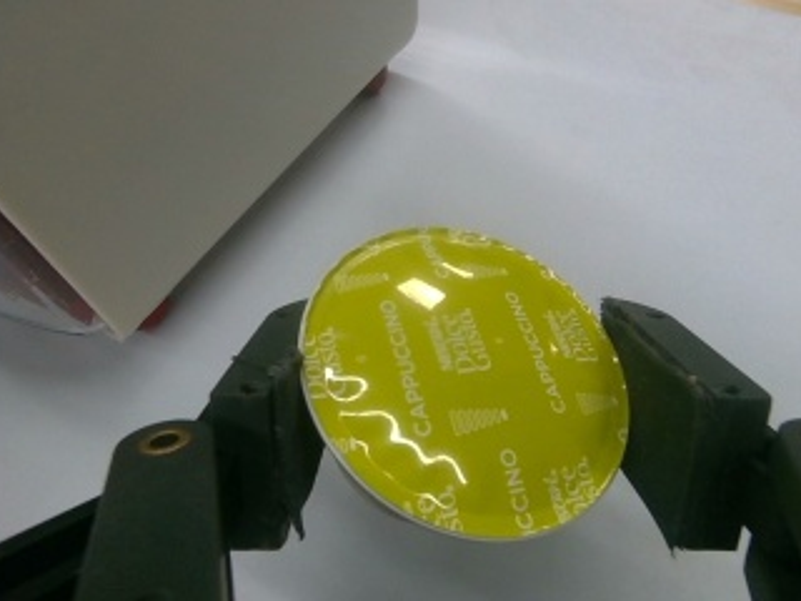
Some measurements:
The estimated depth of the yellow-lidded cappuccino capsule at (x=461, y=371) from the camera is 0.087 metres.
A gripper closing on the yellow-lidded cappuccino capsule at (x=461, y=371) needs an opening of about 0.056 metres.
